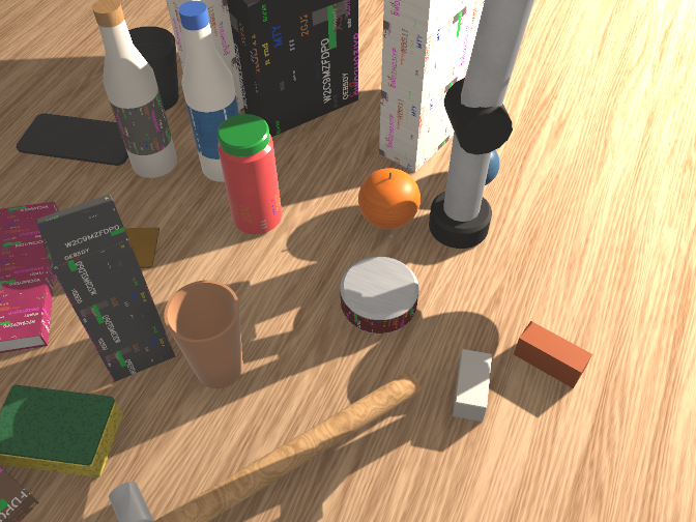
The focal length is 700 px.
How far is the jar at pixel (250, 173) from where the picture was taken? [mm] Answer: Roughly 767 millimeters.
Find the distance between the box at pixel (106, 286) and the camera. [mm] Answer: The camera is 622 millimeters from the box at pixel (106, 286).
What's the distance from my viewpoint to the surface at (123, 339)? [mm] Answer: 686 millimeters.
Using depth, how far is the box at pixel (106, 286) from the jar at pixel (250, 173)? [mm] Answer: Roughly 216 millimeters in a straight line.
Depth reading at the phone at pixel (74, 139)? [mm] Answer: Estimated at 953 millimeters.
